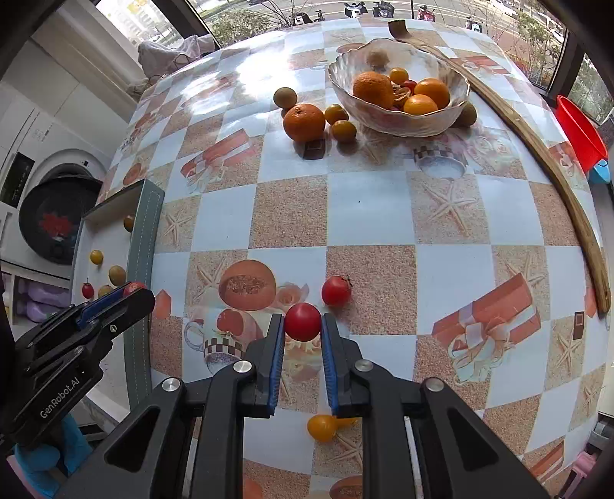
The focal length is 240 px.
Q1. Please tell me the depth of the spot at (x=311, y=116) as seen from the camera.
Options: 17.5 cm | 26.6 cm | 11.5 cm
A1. 17.5 cm

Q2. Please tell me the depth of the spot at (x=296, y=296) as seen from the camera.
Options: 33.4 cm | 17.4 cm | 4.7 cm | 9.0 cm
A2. 17.4 cm

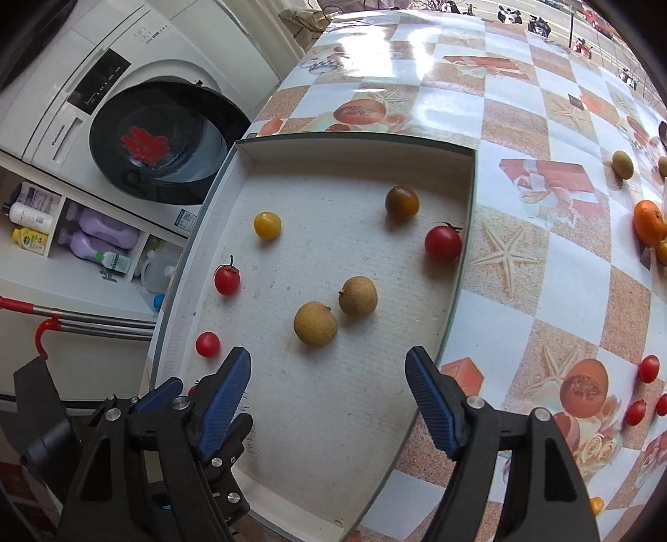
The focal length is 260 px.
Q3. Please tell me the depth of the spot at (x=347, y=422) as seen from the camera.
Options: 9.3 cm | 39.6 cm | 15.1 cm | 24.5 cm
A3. 15.1 cm

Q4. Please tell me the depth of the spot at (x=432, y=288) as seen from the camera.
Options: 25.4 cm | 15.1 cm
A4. 15.1 cm

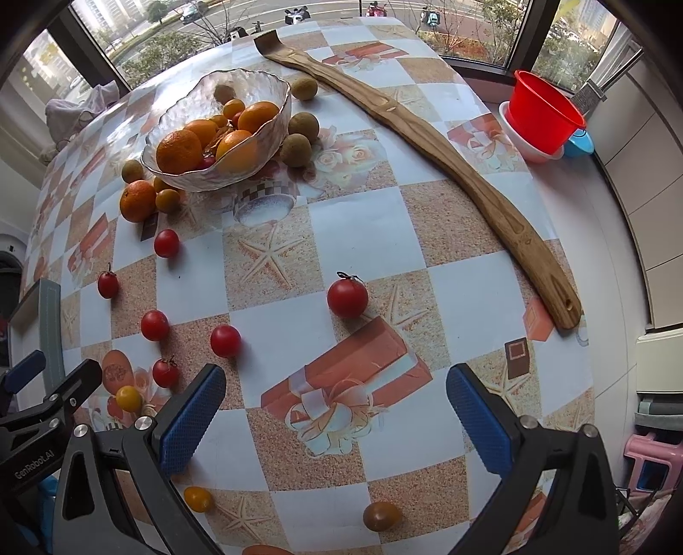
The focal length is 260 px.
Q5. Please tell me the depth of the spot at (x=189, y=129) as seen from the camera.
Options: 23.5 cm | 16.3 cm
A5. 16.3 cm

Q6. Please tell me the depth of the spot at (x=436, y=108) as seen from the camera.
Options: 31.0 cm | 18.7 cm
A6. 18.7 cm

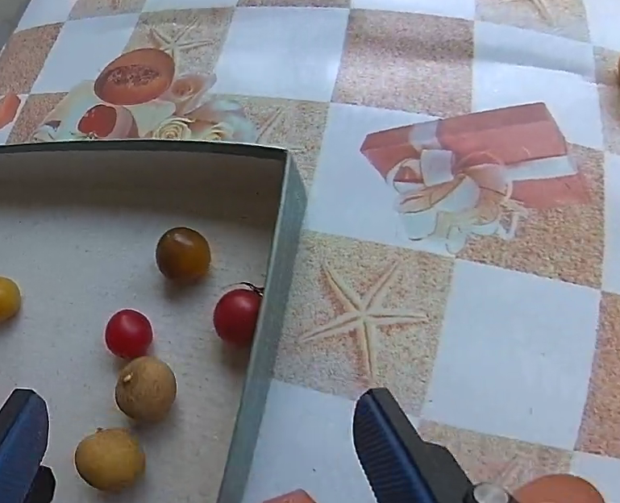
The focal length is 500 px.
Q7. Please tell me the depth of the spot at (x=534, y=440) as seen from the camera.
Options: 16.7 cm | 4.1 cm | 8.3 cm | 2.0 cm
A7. 16.7 cm

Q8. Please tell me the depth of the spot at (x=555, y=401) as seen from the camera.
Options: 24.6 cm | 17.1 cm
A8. 17.1 cm

